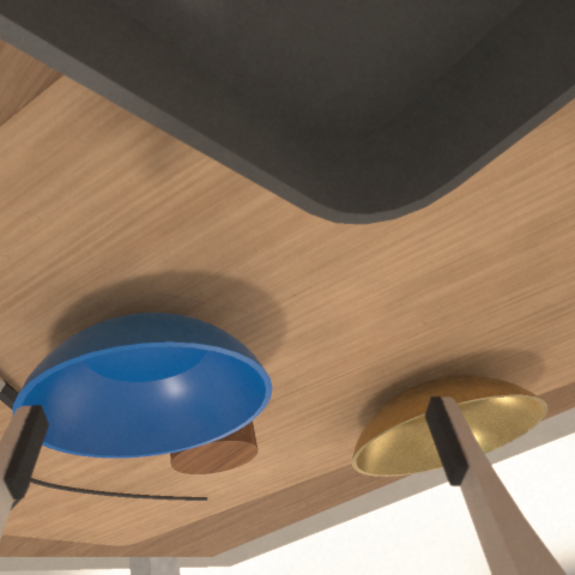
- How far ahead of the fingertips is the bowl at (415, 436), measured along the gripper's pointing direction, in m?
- 0.167 m
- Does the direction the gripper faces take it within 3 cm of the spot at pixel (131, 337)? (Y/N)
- N
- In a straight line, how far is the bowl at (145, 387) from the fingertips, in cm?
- 16.8 cm
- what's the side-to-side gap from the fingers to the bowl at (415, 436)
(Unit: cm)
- right by 13.5 cm
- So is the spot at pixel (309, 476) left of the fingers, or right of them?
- right
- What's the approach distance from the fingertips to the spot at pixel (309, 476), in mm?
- 190 mm
